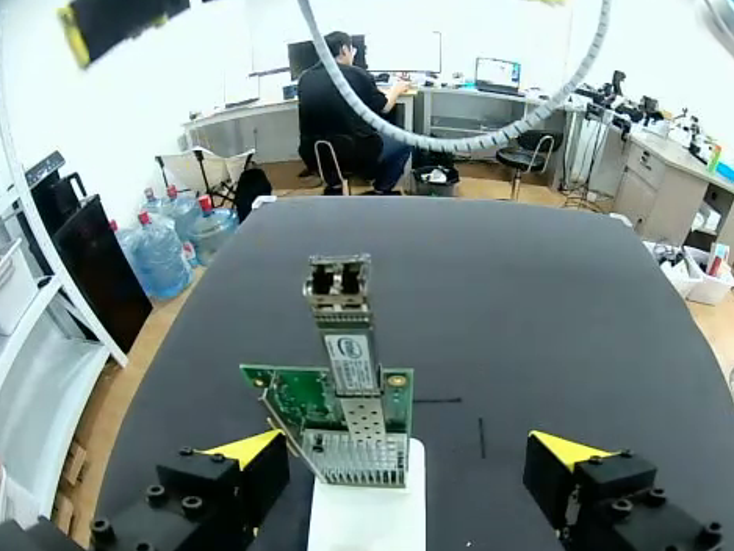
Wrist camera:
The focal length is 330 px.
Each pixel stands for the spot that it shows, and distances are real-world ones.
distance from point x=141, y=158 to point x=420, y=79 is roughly 204 cm
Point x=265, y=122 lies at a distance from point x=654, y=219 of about 312 cm.
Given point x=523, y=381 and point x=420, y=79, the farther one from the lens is point x=420, y=79.
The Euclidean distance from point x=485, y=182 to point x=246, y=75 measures 237 cm.
